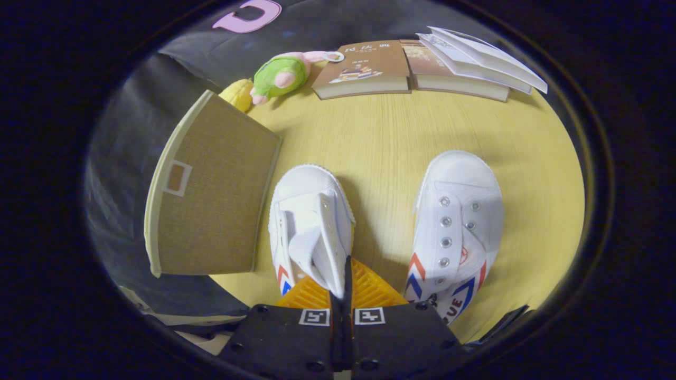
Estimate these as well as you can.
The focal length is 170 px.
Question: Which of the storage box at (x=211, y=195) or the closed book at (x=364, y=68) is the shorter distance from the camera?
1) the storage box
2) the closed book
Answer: 1

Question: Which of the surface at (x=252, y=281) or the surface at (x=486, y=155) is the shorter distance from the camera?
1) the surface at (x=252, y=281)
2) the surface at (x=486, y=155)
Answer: 2

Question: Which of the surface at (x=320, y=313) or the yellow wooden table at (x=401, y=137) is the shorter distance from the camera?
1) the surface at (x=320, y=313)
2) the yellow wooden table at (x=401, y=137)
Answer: 1

